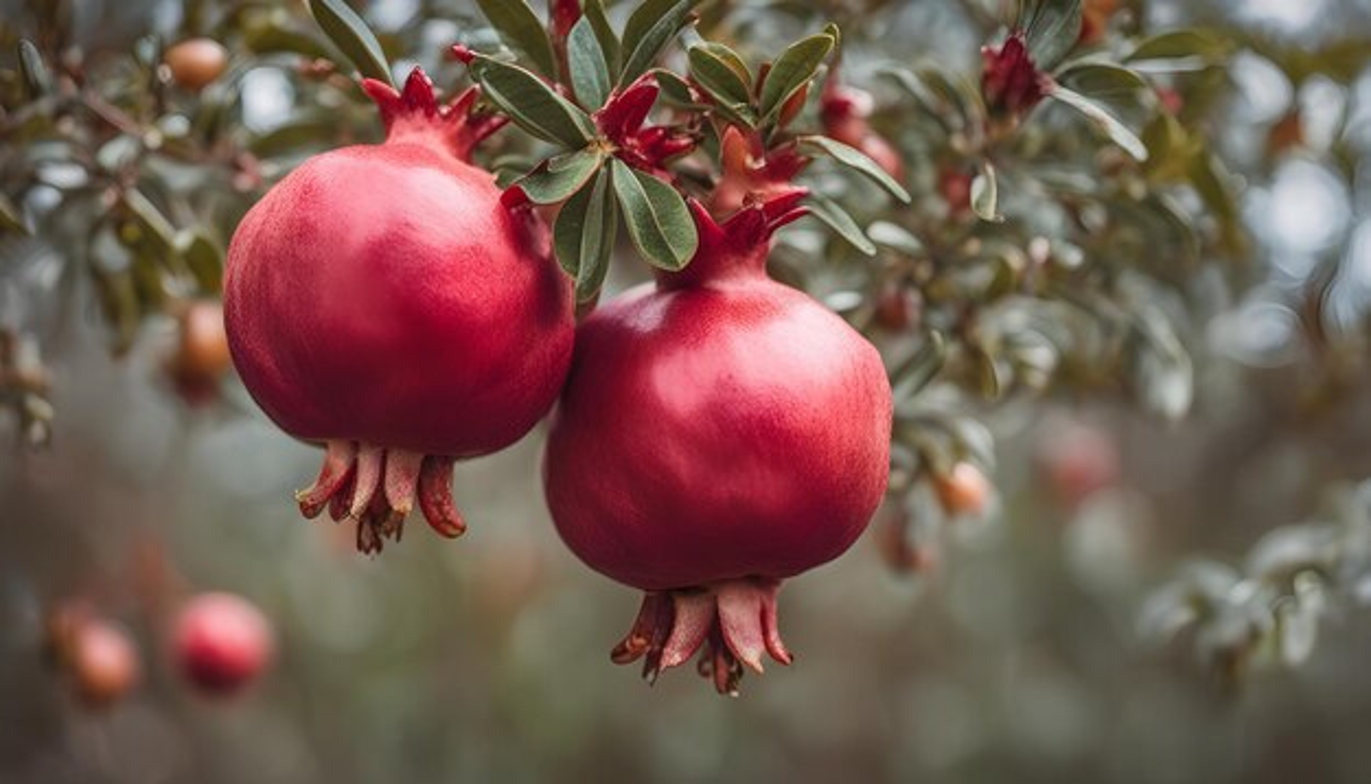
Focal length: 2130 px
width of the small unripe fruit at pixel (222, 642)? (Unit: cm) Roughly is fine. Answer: Just about 5 cm.
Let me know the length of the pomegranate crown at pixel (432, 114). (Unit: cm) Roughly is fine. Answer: It's 3 cm long.
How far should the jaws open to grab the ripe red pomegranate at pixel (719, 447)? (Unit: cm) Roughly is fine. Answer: Around 8 cm across.
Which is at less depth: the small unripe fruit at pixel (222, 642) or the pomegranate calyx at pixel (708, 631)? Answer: It looks like the pomegranate calyx is nearer.
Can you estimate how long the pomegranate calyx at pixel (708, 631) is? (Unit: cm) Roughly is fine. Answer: Around 4 cm, longest side.
